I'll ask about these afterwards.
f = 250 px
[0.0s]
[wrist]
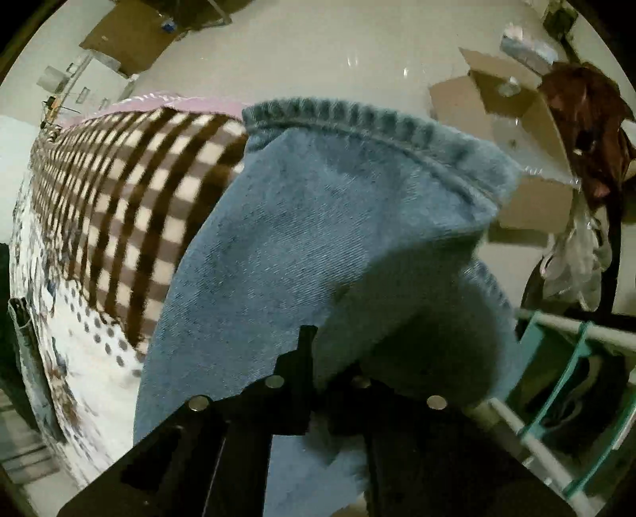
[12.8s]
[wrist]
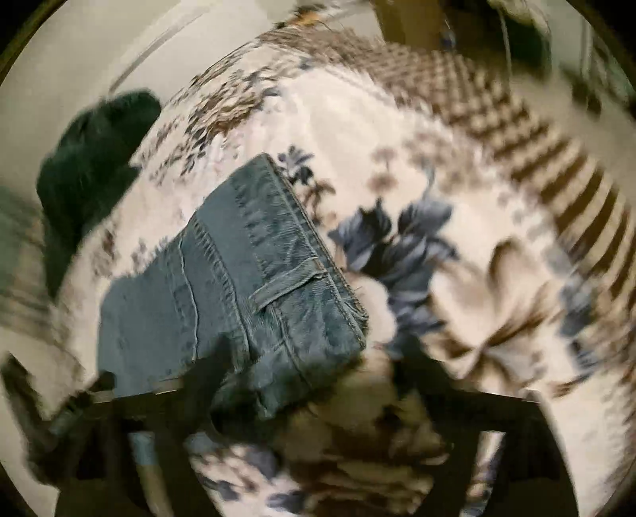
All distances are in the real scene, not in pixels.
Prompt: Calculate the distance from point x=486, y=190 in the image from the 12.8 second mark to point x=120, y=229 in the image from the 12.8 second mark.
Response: roughly 51.9 centimetres

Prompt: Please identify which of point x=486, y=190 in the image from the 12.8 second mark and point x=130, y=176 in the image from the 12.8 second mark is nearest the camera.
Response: I'd say point x=486, y=190 in the image from the 12.8 second mark.

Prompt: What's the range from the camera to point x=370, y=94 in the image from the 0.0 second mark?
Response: It's roughly 53.8 centimetres from the lens.

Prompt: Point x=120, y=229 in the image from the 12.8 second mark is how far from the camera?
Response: Depth: 34.4 centimetres.

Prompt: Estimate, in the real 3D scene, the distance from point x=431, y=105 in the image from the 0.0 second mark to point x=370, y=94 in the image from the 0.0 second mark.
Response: I'd say 17.1 centimetres.

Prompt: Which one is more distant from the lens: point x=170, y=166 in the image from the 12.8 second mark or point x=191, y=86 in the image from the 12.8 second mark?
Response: Point x=191, y=86 in the image from the 12.8 second mark, by depth.

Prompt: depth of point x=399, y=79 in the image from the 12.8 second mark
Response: The camera is 16.7 centimetres from point x=399, y=79 in the image from the 12.8 second mark.

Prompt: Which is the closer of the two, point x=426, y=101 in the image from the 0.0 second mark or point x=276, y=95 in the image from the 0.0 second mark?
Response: Point x=426, y=101 in the image from the 0.0 second mark is in front.

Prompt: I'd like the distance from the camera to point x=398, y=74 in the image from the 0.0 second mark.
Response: I'd estimate 51.8 centimetres.

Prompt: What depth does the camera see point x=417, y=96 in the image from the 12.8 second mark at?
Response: 15.2 centimetres, roughly.

